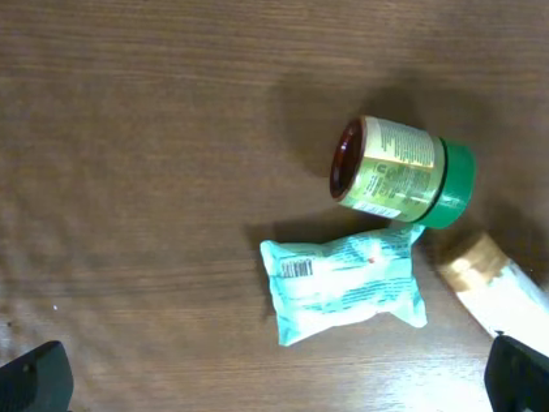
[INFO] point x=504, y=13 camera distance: 34.4 cm
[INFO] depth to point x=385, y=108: 34.2 cm
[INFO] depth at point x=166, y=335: 34.2 cm
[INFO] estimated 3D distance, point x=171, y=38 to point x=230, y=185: 11.9 cm
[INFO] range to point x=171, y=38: 32.1 cm
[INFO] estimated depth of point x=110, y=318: 33.6 cm
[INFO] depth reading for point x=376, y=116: 34.2 cm
